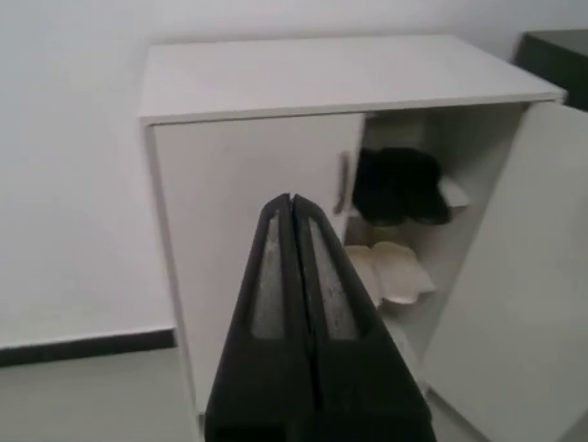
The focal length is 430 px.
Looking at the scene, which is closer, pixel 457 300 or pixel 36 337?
pixel 457 300

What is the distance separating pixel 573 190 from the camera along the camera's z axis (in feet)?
1.790

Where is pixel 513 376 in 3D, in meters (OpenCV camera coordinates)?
(0.354, 0.253, 0.716)

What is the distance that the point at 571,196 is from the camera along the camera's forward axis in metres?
0.550

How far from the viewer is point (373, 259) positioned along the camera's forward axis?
849 mm

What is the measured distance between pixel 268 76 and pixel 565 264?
45.8 cm

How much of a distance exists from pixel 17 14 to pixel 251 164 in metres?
0.419

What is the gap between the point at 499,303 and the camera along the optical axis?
68.8 centimetres

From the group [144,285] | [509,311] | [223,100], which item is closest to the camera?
[223,100]

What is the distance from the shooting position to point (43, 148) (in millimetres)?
686

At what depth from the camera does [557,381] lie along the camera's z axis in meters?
0.657

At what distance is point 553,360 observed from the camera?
0.649m

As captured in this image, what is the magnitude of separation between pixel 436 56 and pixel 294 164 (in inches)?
11.23

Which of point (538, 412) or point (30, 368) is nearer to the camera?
point (538, 412)

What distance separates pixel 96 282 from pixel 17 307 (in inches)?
7.39

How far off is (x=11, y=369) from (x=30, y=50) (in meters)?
0.779

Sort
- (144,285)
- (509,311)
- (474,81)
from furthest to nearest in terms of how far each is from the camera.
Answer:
(144,285)
(509,311)
(474,81)

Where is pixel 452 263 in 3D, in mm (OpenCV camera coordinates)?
(275, 74, 770)

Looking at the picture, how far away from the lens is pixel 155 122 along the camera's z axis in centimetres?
41.5

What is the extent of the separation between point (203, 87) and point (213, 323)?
340 millimetres

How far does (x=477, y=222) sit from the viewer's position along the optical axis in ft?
2.265

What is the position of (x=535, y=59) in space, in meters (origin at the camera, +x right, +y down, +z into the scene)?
(0.402, -0.271, 0.750)

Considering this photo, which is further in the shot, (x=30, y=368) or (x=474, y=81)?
(x=30, y=368)
